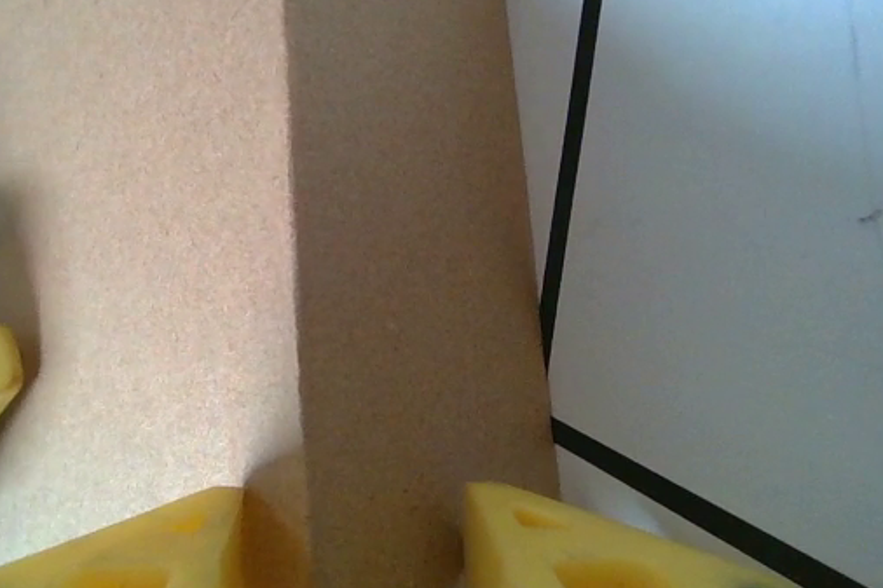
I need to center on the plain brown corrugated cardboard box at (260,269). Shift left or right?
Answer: Confirmed: left.
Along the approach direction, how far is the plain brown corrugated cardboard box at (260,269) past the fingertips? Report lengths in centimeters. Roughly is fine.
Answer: 1 centimeter.
